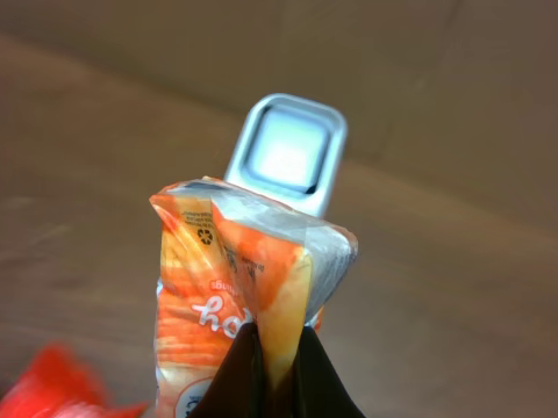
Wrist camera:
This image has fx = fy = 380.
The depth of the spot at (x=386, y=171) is 0.452 m.
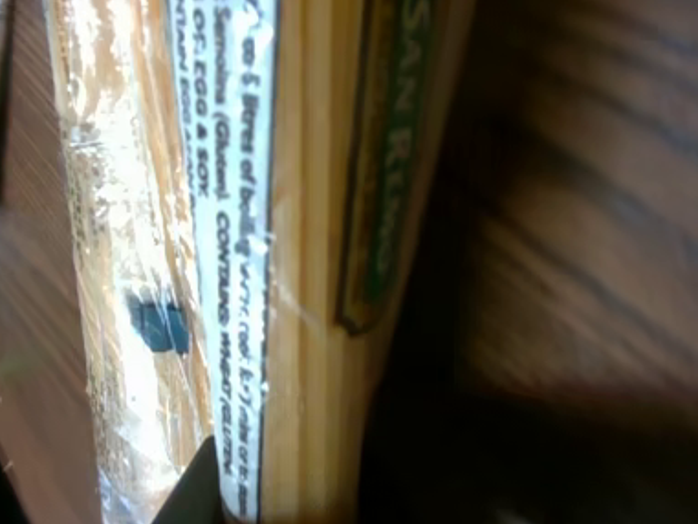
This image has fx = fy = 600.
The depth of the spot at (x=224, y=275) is 0.061 m.
